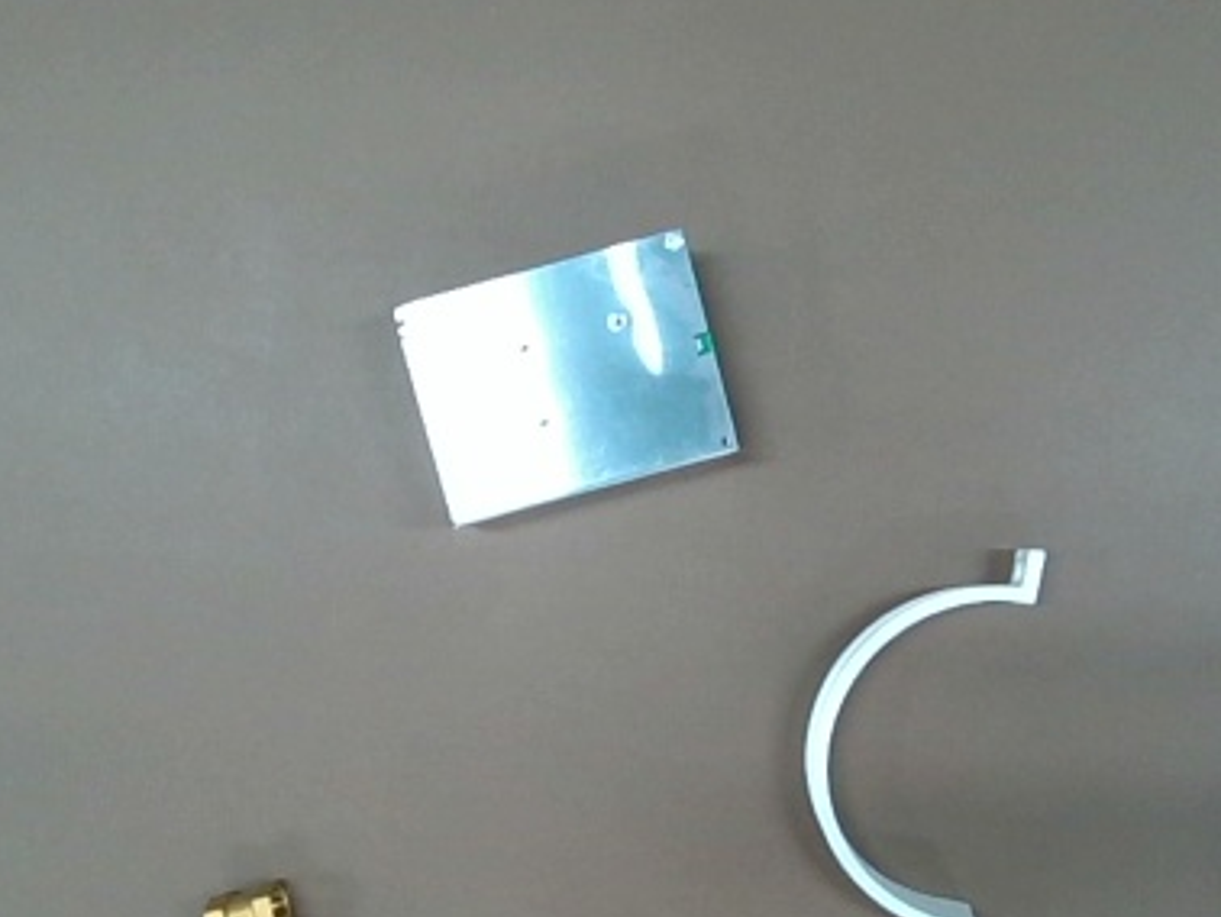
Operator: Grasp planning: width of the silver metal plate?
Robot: 13.0 centimeters
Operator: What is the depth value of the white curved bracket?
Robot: 58.3 centimeters
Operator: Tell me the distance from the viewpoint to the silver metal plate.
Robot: 54.6 centimeters
